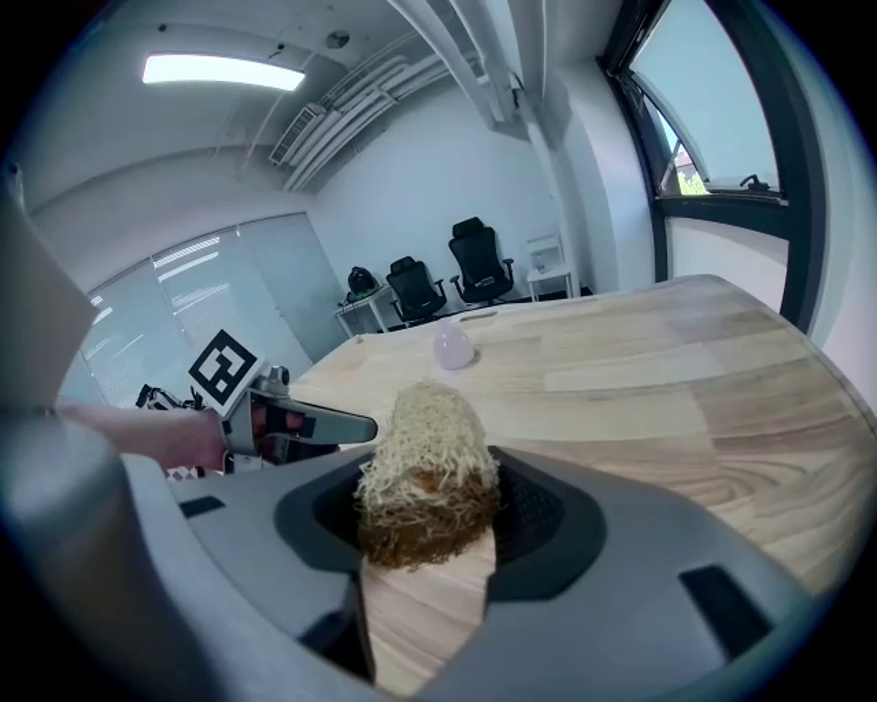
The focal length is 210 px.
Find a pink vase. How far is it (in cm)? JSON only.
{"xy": [455, 351], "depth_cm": 38.7}
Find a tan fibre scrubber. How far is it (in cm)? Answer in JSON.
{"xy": [428, 494], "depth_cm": 7.1}
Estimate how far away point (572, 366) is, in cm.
27.6
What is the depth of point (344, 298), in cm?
314.2
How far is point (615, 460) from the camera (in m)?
0.14
